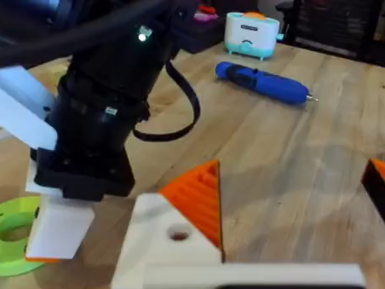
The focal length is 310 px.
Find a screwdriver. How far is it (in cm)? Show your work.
Pixel: (266, 82)
Edge pixels: (260, 94), (267, 72)
Size in the image = √((267 − 260)² + (94 − 72)²) = 23 px
True size ≈ 4.5 cm
Distance = focal length × true size / size in the image = 310 × 4.5 / 23 = 60.7 cm
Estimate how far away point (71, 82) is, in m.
0.20
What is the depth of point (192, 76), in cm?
68.5
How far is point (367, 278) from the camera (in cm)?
32.4
